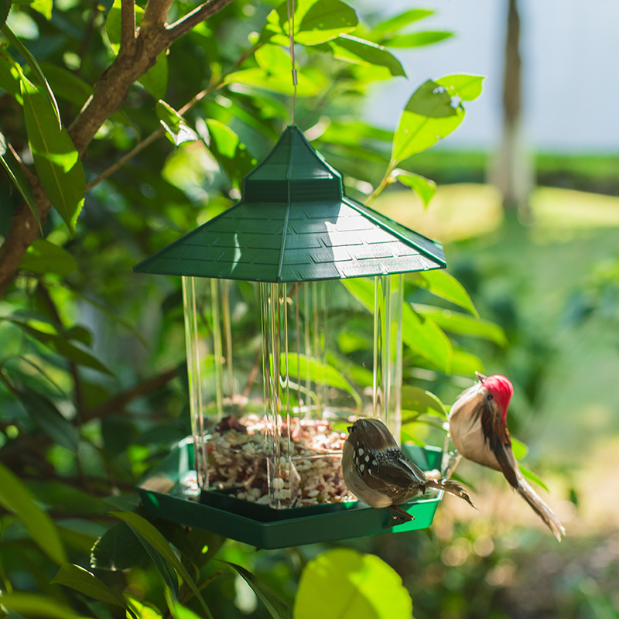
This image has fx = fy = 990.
Longest side of the green hexagonal base tray at pixel 268,521 — how long? No need to be exact. Reply in plain English.
Answer: It's 0.17 metres long.
Measure the width of the red-headed bird at pixel 493,439 from the image. No need to be exact. Reply in plain English.
Answer: Probably around 0.03 metres.
Work out how long the green plastic roof at pixel 296,228 is. No need to be exact. Reply in plain English.
Answer: Around 0.18 metres, longest side.
Can you measure the red-headed bird at pixel 493,439 to the green plastic roof at pixel 296,228? No need to be exact. Reply in plain English.
Answer: About 0.18 metres apart.
At what distance from the camera does the red-headed bird at pixel 493,439 appear? No need to be exact. Reply in plain English.
Answer: Estimated at 0.60 metres.
